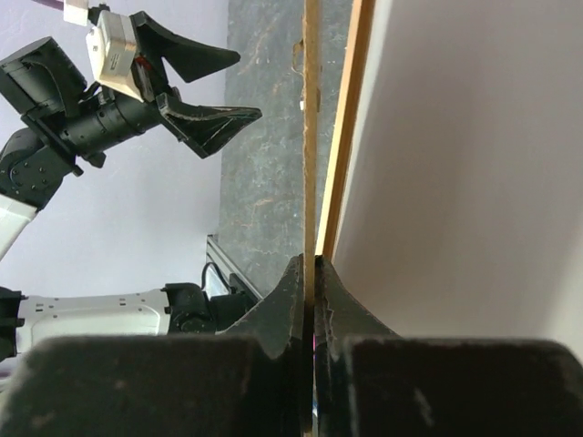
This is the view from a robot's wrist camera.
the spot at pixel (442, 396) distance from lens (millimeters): 30
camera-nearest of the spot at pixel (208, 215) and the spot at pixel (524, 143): spot at pixel (524, 143)
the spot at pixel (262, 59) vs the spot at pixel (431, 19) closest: spot at pixel (431, 19)
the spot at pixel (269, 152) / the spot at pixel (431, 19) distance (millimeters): 348
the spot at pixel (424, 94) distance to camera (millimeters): 326
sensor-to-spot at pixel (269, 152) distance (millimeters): 625
